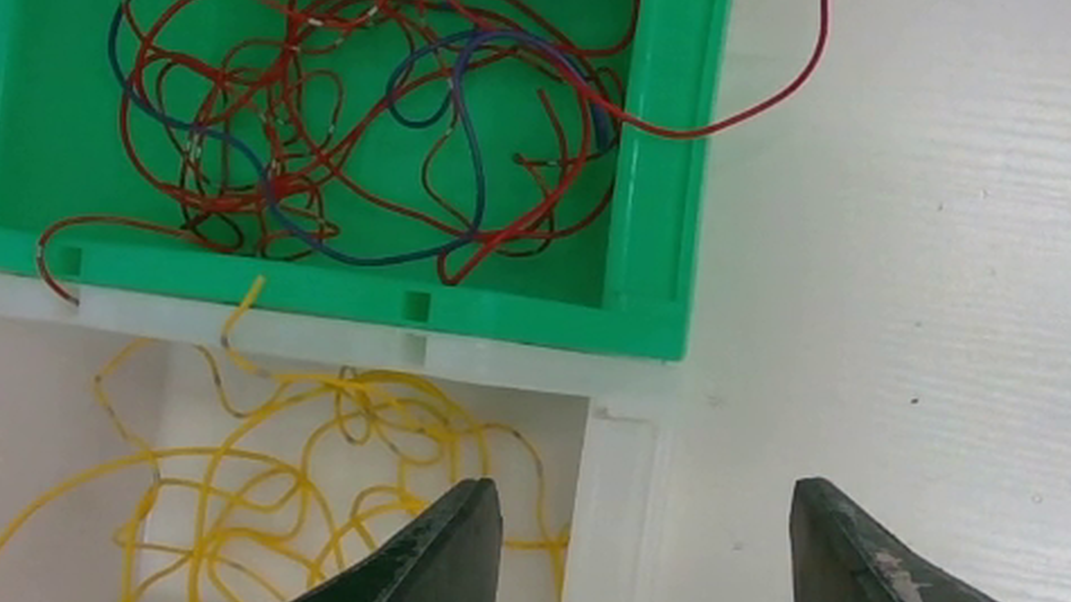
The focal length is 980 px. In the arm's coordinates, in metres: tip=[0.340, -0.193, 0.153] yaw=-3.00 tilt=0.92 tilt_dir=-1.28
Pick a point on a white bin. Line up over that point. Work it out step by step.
White bin: pixel (19, 425)
Going straight down, the gripper lands at: (739, 450)
Error right in the image: about -0.181 m
Error up in the image: about 0.010 m
Image right, in the arm's axes = (cos(yaw), sin(yaw)) = (cos(-3.00), sin(-3.00)) = (-0.990, -0.141)
Image up, in the arm's axes = (-sin(yaw), cos(yaw)) = (0.141, -0.990)
Move = error right * image right + error up * image up = -0.181 * (-0.990, -0.141) + 0.010 * (0.141, -0.990) = (0.181, 0.016) m
New position = tip + move = (0.340, -0.193) + (0.181, 0.016) = (0.521, -0.177) m
Length of the move = sqrt(0.181^2 + 0.016^2) = 0.182 m
Lined up to begin with (within 0.02 m)? 0.182 >= 0.02, so no
